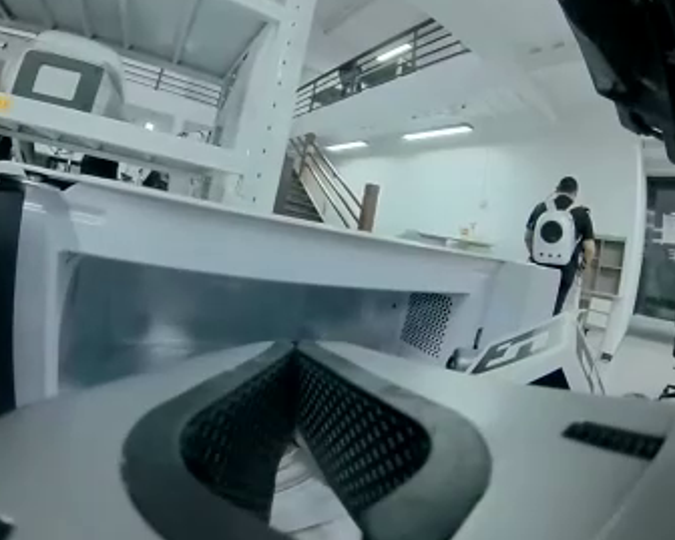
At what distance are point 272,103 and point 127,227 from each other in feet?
2.108

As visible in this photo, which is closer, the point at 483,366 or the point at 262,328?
the point at 483,366

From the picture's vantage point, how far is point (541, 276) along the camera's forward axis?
26.5cm

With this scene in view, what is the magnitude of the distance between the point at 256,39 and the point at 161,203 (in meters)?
0.882

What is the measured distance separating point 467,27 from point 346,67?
343.5cm

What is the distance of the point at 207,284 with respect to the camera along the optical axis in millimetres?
383

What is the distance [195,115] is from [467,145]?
4.903 metres

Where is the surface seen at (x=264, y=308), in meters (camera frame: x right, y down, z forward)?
(-0.100, 0.055, 0.419)

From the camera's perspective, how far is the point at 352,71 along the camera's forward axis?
4.574 m

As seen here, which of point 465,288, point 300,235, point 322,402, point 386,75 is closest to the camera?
point 322,402

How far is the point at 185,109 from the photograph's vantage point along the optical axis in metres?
4.777

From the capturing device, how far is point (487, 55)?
6.767 ft

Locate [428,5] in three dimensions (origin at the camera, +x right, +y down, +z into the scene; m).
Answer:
(0.712, -1.768, 1.566)

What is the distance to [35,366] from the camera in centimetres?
9.6

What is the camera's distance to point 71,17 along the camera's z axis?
527 millimetres

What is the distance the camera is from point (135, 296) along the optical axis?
337 millimetres

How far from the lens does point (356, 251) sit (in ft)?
0.566

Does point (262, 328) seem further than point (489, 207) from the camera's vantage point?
No

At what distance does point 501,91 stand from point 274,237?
4092 millimetres

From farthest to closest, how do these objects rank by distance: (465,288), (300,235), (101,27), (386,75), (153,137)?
(386,75) > (101,27) > (153,137) > (465,288) > (300,235)

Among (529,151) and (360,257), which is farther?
(529,151)

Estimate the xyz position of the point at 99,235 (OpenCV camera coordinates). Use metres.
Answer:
(-0.098, -0.010, 0.103)

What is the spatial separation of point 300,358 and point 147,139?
23.91 inches
